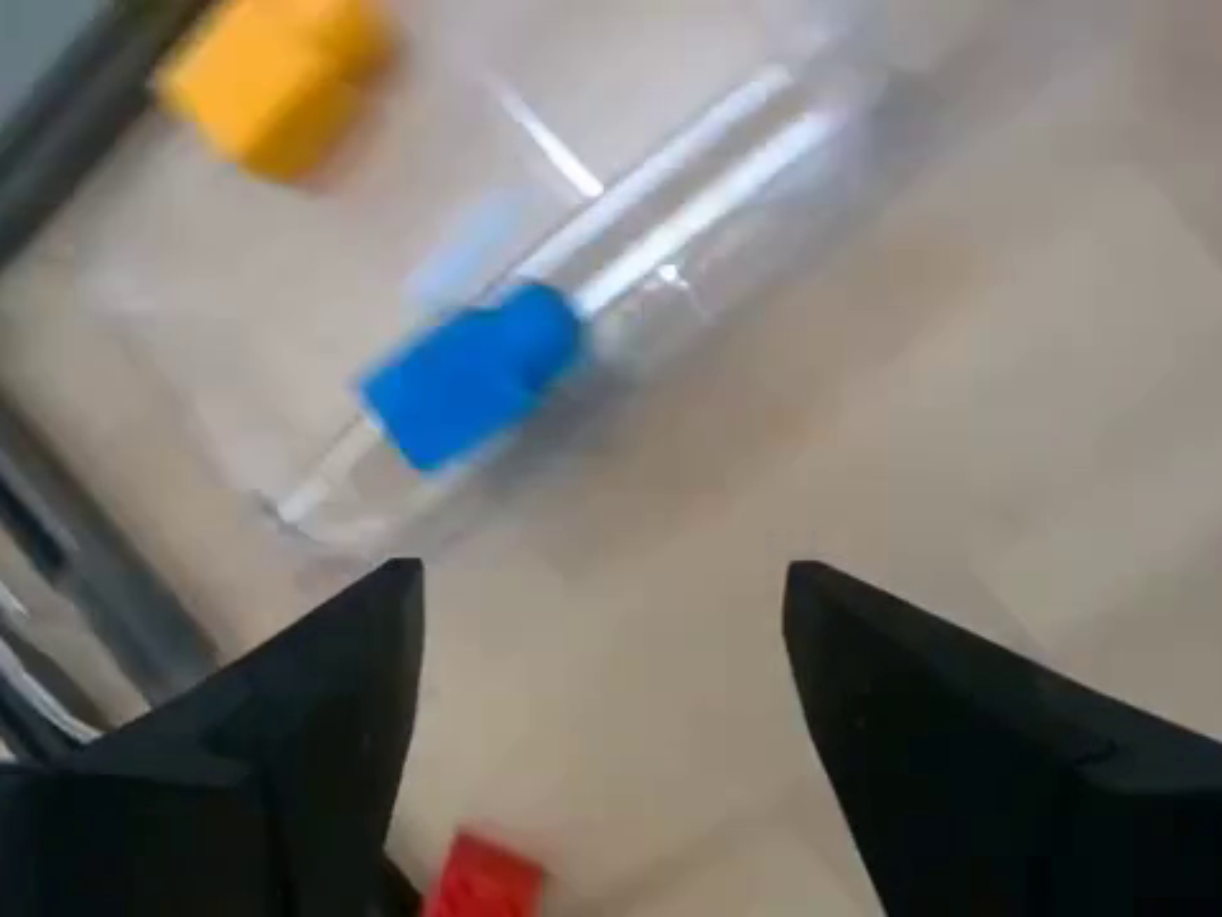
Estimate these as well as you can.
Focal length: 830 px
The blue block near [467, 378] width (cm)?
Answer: 3.4
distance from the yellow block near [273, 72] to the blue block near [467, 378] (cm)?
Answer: 9.4
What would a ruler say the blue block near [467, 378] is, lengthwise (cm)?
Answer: 6.2
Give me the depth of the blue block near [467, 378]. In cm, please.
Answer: 21.6
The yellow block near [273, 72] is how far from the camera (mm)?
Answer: 214
